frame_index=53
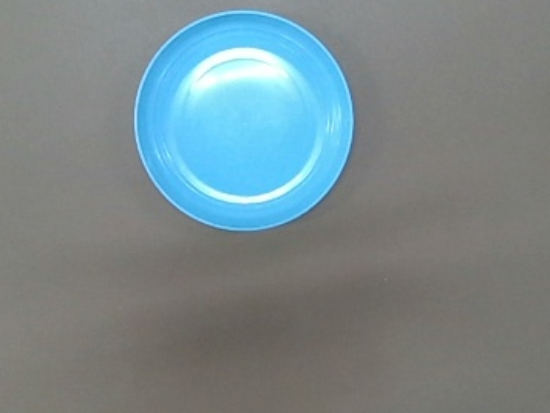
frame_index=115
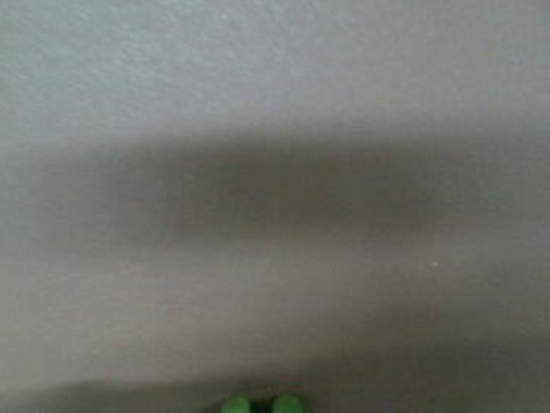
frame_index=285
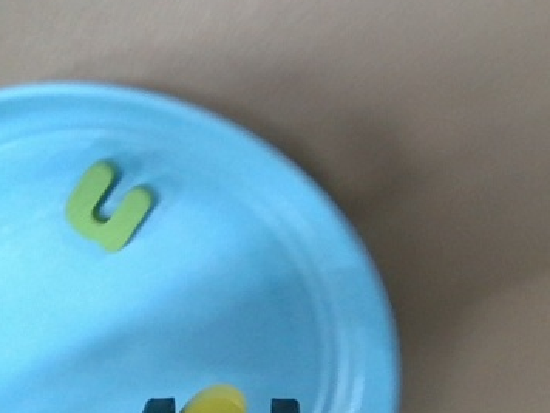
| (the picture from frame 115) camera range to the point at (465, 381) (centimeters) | 17.5 |
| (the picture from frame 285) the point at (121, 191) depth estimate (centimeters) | 19.3 |
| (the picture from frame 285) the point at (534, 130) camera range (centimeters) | 20.0 |
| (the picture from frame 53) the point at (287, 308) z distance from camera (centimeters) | 59.4 |
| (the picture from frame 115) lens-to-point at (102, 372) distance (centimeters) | 17.0 |
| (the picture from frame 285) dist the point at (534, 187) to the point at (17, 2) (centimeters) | 17.9 |
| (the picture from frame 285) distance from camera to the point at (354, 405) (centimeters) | 20.2 |
